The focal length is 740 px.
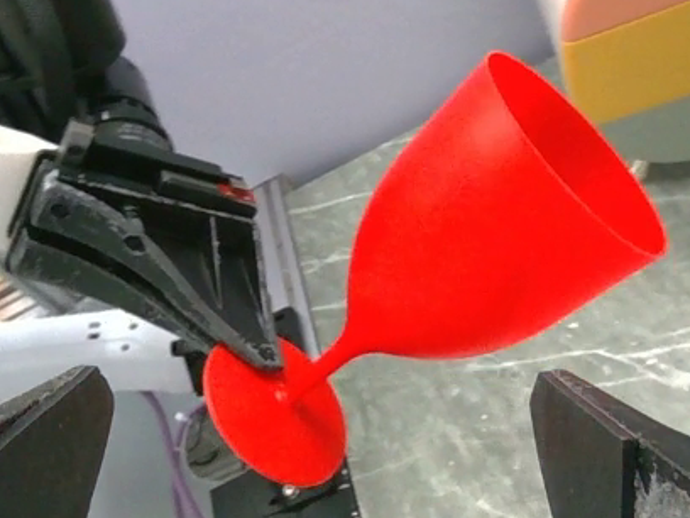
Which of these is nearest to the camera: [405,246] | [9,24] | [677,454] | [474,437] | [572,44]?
[677,454]

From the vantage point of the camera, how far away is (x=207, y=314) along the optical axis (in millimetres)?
313

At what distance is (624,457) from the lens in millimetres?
97

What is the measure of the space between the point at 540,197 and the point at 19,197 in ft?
0.74

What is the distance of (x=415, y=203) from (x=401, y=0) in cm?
54.1

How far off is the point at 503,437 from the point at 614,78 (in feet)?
0.90

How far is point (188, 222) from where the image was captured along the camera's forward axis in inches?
13.36

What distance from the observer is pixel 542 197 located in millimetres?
204

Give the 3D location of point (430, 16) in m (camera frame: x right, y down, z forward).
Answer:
(0.085, -0.241, 0.741)

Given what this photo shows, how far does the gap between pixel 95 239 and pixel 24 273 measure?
3.6cm

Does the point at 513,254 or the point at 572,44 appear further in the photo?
the point at 572,44

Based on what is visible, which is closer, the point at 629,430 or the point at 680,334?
the point at 629,430

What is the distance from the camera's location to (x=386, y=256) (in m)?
0.25

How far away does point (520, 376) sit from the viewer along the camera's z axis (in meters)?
0.57

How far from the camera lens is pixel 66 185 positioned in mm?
299

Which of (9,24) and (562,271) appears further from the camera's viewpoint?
(9,24)

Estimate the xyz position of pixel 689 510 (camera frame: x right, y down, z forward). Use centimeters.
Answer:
(3.8, 2.8, 7.9)

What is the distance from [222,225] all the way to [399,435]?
12.04 inches

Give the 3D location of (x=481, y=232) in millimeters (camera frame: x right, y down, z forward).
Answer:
(40, -8, 218)

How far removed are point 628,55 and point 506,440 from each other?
29.1cm

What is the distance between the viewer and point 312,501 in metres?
0.58

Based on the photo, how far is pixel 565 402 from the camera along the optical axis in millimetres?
124

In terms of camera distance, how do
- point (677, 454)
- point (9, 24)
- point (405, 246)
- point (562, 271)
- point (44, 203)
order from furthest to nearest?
point (9, 24) > point (44, 203) > point (405, 246) > point (562, 271) > point (677, 454)
